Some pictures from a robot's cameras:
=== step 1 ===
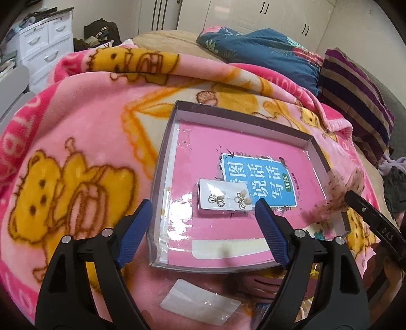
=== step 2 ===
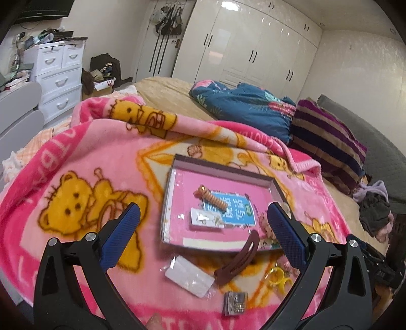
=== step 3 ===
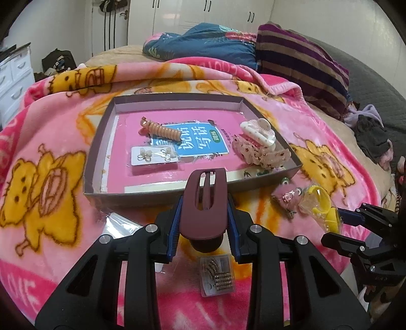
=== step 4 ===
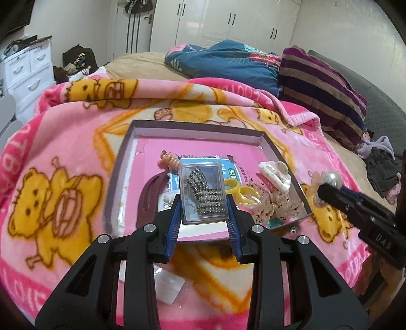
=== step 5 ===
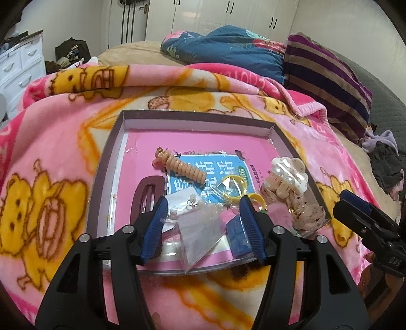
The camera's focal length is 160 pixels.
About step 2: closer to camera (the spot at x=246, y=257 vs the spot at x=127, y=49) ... spot at x=246, y=257
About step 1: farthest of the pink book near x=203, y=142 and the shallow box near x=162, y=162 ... pink book
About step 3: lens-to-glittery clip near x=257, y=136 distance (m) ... 0.265
